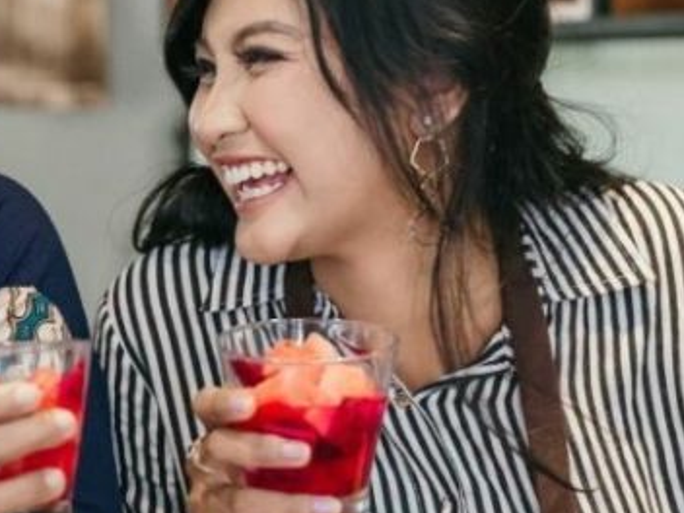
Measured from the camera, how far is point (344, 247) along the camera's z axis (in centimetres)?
194

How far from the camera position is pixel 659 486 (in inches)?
77.5

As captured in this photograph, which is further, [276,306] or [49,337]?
[276,306]

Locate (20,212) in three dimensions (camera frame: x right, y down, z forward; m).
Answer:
(-0.32, -0.04, 1.77)

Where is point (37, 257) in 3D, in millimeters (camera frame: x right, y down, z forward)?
(-297, 1, 1738)

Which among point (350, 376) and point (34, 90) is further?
point (34, 90)

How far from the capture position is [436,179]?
198cm

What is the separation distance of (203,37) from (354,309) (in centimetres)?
35

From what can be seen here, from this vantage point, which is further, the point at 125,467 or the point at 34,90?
the point at 34,90

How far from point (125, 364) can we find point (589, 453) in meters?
0.51

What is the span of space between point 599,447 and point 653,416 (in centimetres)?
8

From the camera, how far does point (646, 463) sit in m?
1.97

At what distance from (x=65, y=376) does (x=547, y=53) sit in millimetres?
961

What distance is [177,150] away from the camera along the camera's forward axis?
5.55 metres

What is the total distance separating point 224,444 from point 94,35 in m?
4.19

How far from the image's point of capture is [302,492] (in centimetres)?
145

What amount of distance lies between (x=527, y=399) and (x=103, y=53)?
3.79 m

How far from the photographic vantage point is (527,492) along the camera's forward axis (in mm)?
1905

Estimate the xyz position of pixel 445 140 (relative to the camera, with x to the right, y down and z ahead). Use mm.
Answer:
(114, -127, 1981)

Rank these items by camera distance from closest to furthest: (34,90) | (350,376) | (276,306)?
(350,376)
(276,306)
(34,90)

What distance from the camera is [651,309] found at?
202cm

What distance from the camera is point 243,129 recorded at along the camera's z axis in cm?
184

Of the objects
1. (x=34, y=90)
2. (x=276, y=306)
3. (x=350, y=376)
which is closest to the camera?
(x=350, y=376)
